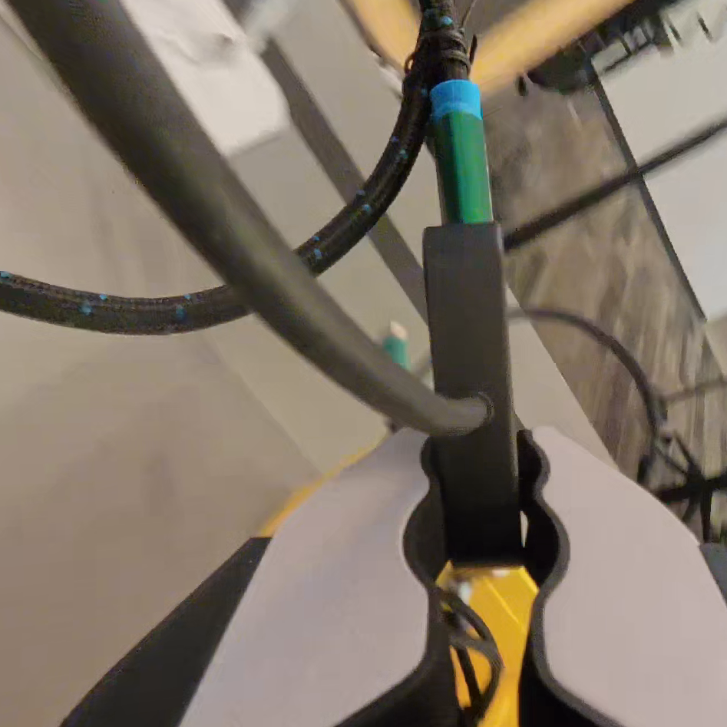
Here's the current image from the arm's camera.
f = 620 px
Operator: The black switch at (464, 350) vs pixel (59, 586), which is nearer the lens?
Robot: black switch at (464, 350)
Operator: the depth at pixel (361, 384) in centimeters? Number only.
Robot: 6.7
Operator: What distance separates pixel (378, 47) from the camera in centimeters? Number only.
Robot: 35.4
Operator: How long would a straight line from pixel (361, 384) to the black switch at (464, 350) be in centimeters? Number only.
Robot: 3.9
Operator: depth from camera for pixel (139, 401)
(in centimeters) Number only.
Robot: 34.9
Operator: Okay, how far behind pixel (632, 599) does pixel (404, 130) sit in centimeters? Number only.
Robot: 5.7
